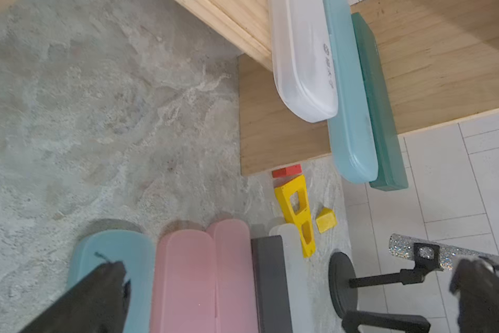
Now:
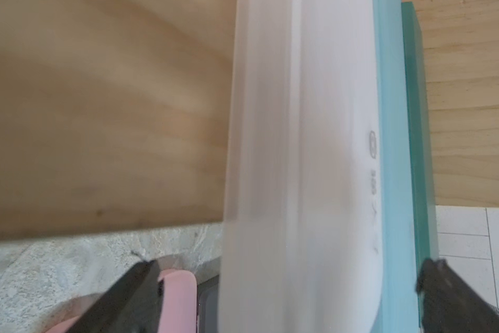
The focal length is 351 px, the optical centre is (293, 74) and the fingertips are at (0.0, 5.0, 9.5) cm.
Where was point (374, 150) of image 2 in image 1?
[326, 52]
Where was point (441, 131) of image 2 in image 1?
[395, 90]
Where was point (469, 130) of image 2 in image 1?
[410, 85]
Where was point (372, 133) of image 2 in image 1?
[324, 45]
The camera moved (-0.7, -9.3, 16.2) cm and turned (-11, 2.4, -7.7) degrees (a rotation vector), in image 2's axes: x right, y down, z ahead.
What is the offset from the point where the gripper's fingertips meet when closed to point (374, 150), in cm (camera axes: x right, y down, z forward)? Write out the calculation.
In image 1: (326, 52)
Lens distortion: small
With the camera's turn undone = (326, 52) rotated by (11, -2.4, 7.7) degrees = (319, -13)
Shift in y = -13 - 150 = -163 px
Pixels from centre = -13 - 74 = -87 px
Depth = (focal length · move down - pixels from centre · move ahead) / shift = (351 · (-9.3) - (-87) · 16.2) / (-163) = (-3264.3 - (-1409.4)) / (-163) = -1854.9 / (-163) = 11.4 cm
Right of the camera = (x - centre x) · depth / focal length = (374 - 293) · 11.4 / 351 = 2.6 cm
Down from the camera = (y - centre y) · depth / focal length = (150 - 74) · 11.4 / 351 = 2.5 cm
From the fingertips = (right, down, depth) - fingertips = (2.6, 2.5, 11.4) - (0.0, 5.0, 9.5) = (2.6, -2.5, 1.9) cm
Would closing now pinch that exact spot? no
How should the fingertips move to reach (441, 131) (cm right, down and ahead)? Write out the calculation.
In image 1: (395, 90)
Lens distortion: small
With the camera's turn undone = (395, 90) rotated by (11, -2.4, 7.7) degrees = (381, 35)
Shift in y = 35 - 131 = -96 px
Pixels from centre = 35 - 74 = -39 px
Depth = (focal length · move down - pixels from centre · move ahead) / shift = (351 · (-9.3) - (-39) · 16.2) / (-96) = (-3264.3 - (-631.8)) / (-96) = -2632.5 / (-96) = 27.4 cm
Right of the camera ≈ 11.6 cm
Down from the camera ≈ 4.2 cm
From the fingertips = (right, down, depth) - fingertips = (11.6, 4.2, 27.4) - (0.0, 5.0, 9.5) = (11.6, -0.8, 17.9) cm
Would closing now pinch that exact spot? no
